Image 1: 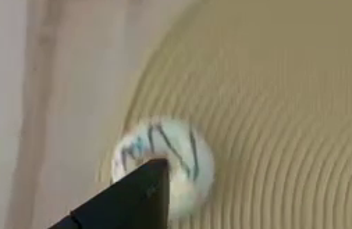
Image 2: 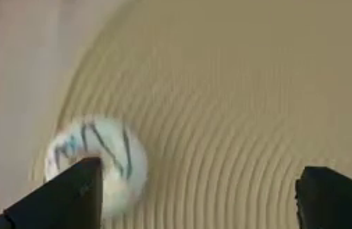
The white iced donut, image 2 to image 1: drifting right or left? right
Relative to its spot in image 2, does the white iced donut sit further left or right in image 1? right
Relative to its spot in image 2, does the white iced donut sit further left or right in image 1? right
